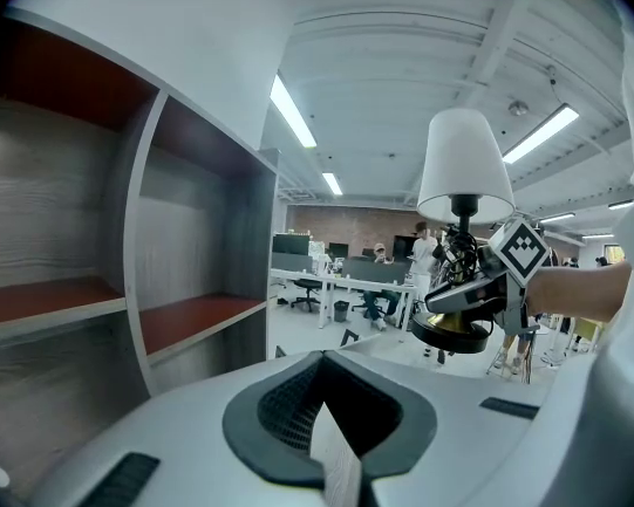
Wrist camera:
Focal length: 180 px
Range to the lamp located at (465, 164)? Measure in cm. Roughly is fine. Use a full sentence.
Looking through the camera, the lamp located at (465, 164) is about 19cm away.
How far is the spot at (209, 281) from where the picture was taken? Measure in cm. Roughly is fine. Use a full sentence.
The z-distance from the camera to the spot at (209, 281) is 36cm.
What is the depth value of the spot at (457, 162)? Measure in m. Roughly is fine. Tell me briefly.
The spot at (457, 162) appears at a camera distance of 0.20m.
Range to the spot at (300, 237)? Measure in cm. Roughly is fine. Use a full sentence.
The spot at (300, 237) has a depth from the camera of 258cm.
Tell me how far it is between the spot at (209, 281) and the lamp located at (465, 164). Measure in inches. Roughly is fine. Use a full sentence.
The actual distance between the spot at (209, 281) and the lamp located at (465, 164) is close to 20in.
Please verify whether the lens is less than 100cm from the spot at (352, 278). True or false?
false
